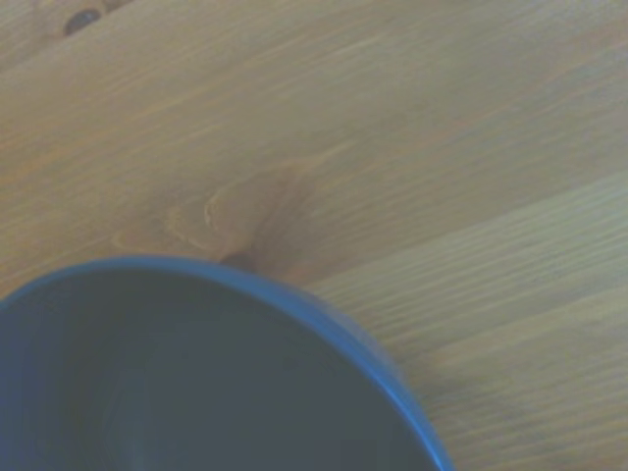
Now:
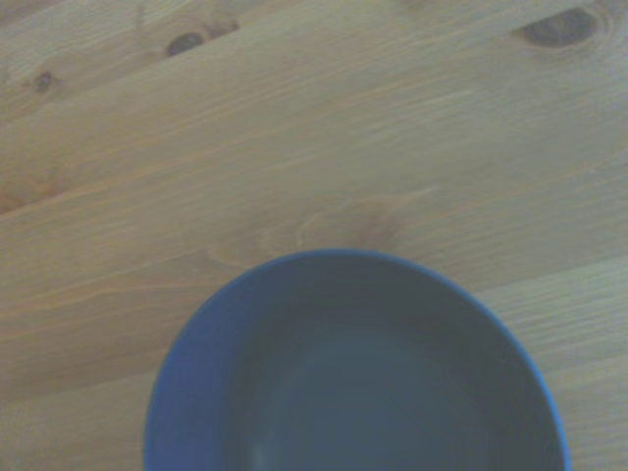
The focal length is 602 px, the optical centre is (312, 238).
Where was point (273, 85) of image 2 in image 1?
[172, 53]
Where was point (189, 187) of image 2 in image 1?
[91, 172]
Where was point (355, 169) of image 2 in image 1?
[261, 133]
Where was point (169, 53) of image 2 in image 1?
[66, 32]
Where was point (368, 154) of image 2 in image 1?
[274, 116]
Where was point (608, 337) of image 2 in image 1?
[541, 290]
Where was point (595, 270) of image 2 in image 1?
[521, 217]
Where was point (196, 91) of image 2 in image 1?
[95, 69]
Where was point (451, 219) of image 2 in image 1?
[364, 177]
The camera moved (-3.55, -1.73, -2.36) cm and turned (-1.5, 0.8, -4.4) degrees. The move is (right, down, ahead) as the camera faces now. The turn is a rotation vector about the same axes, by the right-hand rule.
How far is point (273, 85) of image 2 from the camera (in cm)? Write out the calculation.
In image 1: (172, 53)
Lens distortion: small
Corrected for the turn = (172, 53) rotated by (1.5, -0.8, 4.4) degrees = (177, 24)
Disparity in x = 177 − 273 = -96 px
Pixels from centre = 177 − 312 = -135 px
Depth = (focal length × move right − pixels from centre × move ahead) / disparity = (602 × (-3.55) − (-135) × (-2.36)) / (-96) = (-2137.1 − 318.6) / (-96) = -2455.7 / (-96) = 25.6 cm
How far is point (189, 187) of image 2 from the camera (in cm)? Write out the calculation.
In image 1: (91, 172)
Lens distortion: small
Corrected for the turn = (91, 172) rotated by (1.5, -0.8, 4.4) degrees = (87, 138)
Disparity in x = 87 − 189 = -102 px
Pixels from centre = 87 − 312 = -225 px
Depth = (focal length × move right − pixels from centre × move ahead) / disparity = (602 × (-3.55) − (-225) × (-2.36)) / (-102) = (-2137.1 − 531) / (-102) = -2668.1 / (-102) = 26.2 cm
